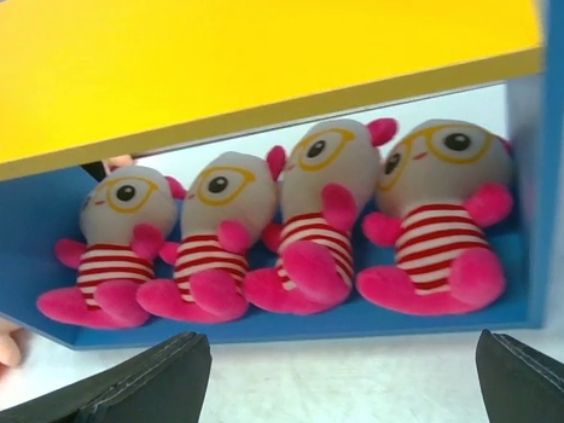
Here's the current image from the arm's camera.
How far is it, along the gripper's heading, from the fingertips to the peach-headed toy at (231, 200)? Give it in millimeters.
263
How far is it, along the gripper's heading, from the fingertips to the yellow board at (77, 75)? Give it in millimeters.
188
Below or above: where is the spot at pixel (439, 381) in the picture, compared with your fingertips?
below
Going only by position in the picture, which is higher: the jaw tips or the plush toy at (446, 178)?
the plush toy at (446, 178)
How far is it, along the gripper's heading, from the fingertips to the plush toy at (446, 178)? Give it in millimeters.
228
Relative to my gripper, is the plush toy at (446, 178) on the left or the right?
right
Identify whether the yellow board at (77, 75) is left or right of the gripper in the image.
left
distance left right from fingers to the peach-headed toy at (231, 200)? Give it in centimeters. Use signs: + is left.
+10.2
